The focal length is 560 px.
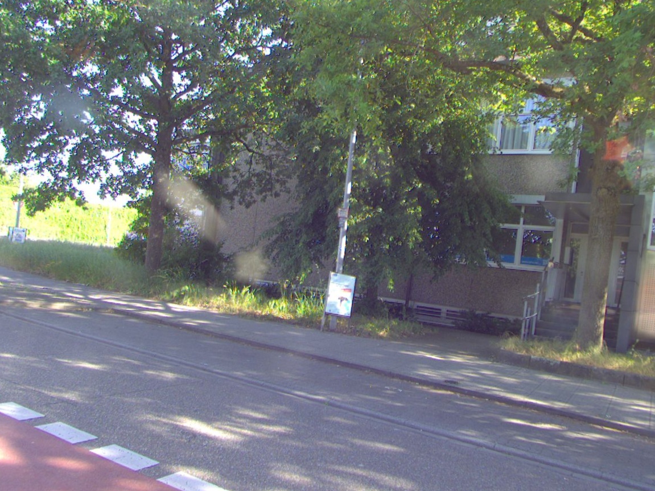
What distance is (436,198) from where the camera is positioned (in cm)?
1410

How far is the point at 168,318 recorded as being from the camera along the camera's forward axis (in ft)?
37.4

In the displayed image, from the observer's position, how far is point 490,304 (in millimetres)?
19244

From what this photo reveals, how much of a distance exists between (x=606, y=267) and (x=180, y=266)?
12.4 metres

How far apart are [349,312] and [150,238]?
727 cm

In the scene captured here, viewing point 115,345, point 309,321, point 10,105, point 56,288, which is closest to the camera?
point 115,345

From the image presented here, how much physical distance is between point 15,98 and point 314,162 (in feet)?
27.6

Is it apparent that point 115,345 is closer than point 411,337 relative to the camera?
Yes

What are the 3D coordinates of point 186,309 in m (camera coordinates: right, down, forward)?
(-3.31, 1.45, 13.01)

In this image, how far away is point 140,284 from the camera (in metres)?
15.8

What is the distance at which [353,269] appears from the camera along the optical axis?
46.4 feet

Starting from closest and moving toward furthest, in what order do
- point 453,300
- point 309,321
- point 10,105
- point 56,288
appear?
point 309,321 → point 56,288 → point 10,105 → point 453,300

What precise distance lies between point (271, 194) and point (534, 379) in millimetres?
16678

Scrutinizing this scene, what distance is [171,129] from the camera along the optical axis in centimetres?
1669

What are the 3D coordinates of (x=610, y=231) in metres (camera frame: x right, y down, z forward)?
(5.22, -0.24, 10.47)

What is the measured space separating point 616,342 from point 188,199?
1633 cm

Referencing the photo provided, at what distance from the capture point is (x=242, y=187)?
2190 cm

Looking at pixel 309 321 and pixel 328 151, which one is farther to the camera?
pixel 328 151

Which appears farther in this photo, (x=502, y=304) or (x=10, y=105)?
(x=502, y=304)

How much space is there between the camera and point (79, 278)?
637 inches

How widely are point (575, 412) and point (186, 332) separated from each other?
671cm

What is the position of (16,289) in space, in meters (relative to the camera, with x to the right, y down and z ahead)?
(-7.26, 0.99, 12.95)

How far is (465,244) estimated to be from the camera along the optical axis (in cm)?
1512
